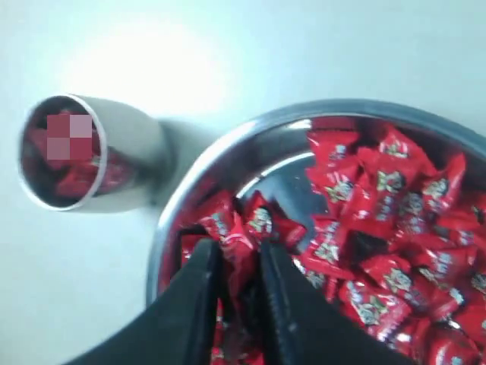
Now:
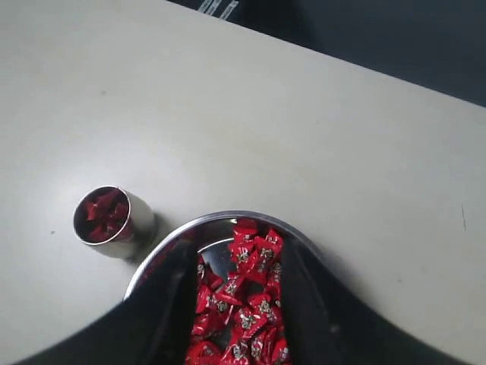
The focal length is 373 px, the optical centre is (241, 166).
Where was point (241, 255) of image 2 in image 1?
[335, 189]
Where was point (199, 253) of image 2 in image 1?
[253, 187]
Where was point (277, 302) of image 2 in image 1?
[424, 270]
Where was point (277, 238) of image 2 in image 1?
[408, 146]
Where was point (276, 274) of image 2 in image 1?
[414, 217]
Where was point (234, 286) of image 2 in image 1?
[331, 246]
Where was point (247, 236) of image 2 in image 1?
[340, 147]
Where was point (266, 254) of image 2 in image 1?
[389, 184]
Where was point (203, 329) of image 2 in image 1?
hidden
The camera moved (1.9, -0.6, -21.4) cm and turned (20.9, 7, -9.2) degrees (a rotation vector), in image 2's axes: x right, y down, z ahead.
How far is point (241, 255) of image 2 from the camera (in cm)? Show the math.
Same point in image 1: (335, 189)
Lens distortion: small
With the camera's turn undone = (335, 189) rotated by (-20.9, -7, 9.2) degrees = (278, 346)
Parallax in y = 346 − 255 = 91 px
Pixels from centre = 346 − 166 = 180 px
Depth = (focal length × move down − pixels from centre × move ahead) / parallax = (373 × (-0.6) − 180 × (-21.4)) / 91 = (-223.8 − (-3852)) / 91 = 3628.2 / 91 = 39.9 cm
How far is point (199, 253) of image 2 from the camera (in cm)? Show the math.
Same point in image 1: (253, 187)
Lens distortion: small
With the camera's turn undone = (253, 187) rotated by (-20.9, -7, 9.2) degrees = (190, 331)
Parallax in y = 331 − 253 = 78 px
Pixels from centre = 331 − 166 = 165 px
Depth = (focal length × move down − pixels from centre × move ahead) / parallax = (373 × (-0.6) − 165 × (-21.4)) / 78 = (-223.8 − (-3531)) / 78 = 3307.2 / 78 = 42.4 cm
